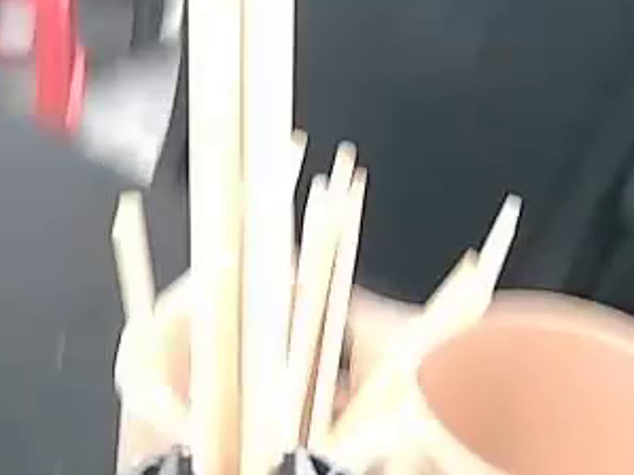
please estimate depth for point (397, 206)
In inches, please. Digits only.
30.8
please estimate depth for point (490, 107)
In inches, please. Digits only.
28.2
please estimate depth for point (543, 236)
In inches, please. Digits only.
29.5
